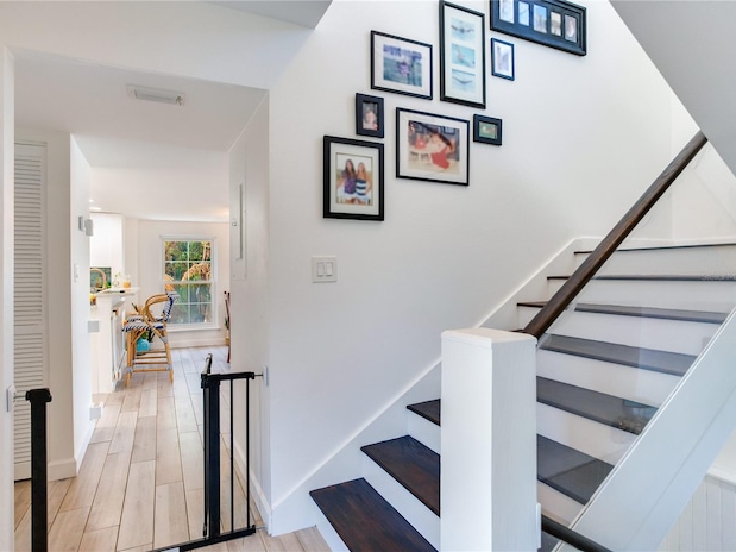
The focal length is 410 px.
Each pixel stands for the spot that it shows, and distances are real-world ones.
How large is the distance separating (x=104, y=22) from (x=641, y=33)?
75.4 inches

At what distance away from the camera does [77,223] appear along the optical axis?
8.85 feet

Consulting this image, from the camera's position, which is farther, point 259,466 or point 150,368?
point 150,368

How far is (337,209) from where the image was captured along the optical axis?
2056 millimetres

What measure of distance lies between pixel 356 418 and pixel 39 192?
2.30 meters

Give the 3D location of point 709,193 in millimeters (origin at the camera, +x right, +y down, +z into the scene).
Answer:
(1338, -324, 1621)

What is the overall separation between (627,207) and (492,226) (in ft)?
4.11

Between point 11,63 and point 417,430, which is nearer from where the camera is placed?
point 11,63

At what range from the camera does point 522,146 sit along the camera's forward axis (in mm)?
2603

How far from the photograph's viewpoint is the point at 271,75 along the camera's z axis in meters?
1.92

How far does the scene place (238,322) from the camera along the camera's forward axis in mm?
2792

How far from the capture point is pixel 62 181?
2.49 m

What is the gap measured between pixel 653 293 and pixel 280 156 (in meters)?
1.65

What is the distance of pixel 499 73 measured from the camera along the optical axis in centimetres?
250

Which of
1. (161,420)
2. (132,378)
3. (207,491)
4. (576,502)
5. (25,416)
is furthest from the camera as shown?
(132,378)

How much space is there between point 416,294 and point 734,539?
1.95 meters

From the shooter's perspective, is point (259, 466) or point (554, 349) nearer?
point (554, 349)

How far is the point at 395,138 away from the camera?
2.19 meters

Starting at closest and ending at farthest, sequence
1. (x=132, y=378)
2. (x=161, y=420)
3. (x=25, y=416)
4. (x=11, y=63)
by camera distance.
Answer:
(x=11, y=63) → (x=25, y=416) → (x=161, y=420) → (x=132, y=378)

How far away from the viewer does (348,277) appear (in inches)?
82.9

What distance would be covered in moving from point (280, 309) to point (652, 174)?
2914mm

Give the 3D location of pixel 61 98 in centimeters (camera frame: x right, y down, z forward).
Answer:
(-151, -87, 201)

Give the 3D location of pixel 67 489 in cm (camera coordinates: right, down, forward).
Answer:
(-175, 124, 237)
